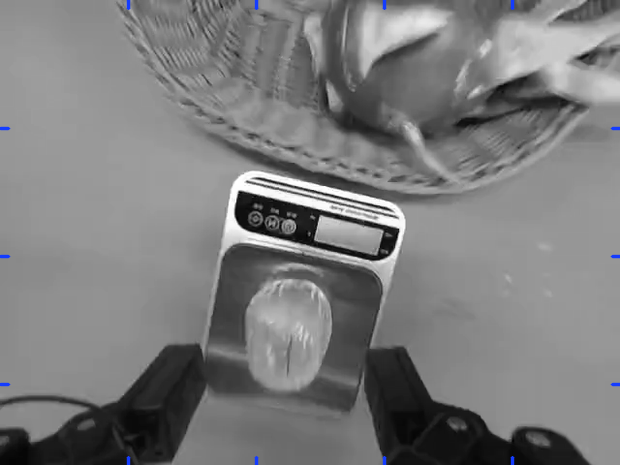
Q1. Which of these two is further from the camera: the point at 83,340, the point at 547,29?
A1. the point at 83,340

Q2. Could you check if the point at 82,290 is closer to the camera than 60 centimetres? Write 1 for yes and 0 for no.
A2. 1

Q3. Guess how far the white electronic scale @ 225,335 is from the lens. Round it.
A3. 33 centimetres

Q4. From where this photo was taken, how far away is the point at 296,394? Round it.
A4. 33 centimetres

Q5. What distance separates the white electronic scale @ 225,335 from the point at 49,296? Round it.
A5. 18 centimetres

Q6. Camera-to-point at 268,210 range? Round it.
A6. 31 centimetres

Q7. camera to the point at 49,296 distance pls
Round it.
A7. 35 centimetres

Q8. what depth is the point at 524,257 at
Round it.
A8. 33 centimetres

